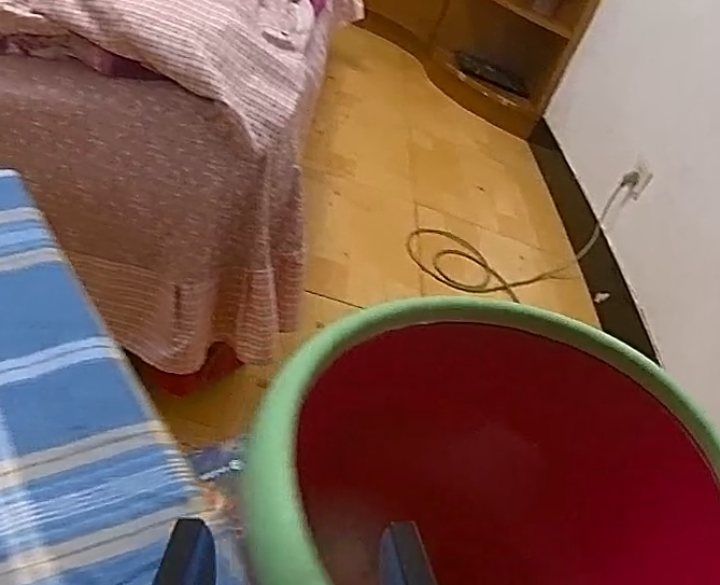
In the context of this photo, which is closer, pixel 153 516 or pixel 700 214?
pixel 153 516

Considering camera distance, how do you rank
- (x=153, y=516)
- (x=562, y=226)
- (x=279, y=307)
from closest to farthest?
(x=153, y=516) → (x=279, y=307) → (x=562, y=226)

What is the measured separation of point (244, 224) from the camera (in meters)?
0.748

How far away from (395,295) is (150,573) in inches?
46.30

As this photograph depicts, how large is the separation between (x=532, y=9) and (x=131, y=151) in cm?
211.7

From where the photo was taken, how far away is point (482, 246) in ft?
5.454

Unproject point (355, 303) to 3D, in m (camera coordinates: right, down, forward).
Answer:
(-0.008, 0.021, 1.292)

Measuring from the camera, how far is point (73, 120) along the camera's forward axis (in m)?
0.672

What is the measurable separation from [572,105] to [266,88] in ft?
5.535

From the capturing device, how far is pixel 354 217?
155.4 centimetres

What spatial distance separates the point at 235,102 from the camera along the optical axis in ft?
2.224

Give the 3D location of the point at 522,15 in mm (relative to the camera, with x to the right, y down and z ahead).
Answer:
(606, -1027, 2252)

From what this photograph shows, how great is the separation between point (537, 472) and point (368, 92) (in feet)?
6.692

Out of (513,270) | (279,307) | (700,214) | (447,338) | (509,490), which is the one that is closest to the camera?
(447,338)

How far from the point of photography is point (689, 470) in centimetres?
30.7

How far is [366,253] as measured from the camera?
1.446 m

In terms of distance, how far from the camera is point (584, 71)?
208.2 centimetres

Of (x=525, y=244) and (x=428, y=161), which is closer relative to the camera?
(x=525, y=244)

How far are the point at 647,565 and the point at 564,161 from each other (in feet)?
6.272

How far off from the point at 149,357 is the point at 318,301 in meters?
0.486

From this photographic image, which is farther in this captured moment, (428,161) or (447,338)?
(428,161)

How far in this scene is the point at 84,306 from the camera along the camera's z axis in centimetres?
27.6

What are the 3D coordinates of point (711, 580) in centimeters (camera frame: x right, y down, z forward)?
(17.6, 13.4, 27.0)
